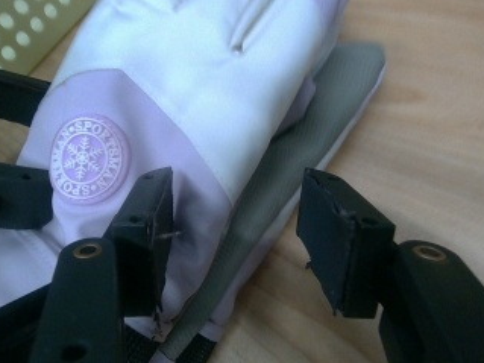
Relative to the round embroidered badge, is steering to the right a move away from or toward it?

Away from.

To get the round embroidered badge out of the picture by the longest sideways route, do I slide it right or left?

Right.

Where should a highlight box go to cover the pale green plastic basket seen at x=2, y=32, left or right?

Left.

